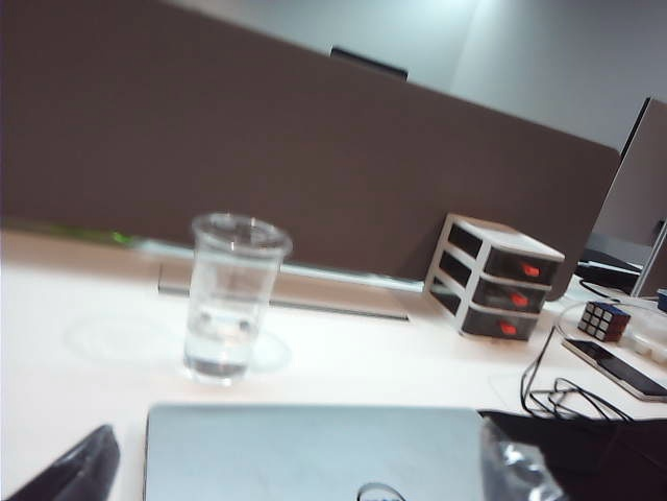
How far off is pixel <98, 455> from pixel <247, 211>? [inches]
25.8 inches
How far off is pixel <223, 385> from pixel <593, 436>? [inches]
16.4 inches
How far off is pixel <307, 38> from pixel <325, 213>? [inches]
126.5 inches
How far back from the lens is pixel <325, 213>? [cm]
76.1 centimeters
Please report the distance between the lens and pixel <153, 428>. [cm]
35.2 centimeters
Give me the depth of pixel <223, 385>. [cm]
45.8 centimeters
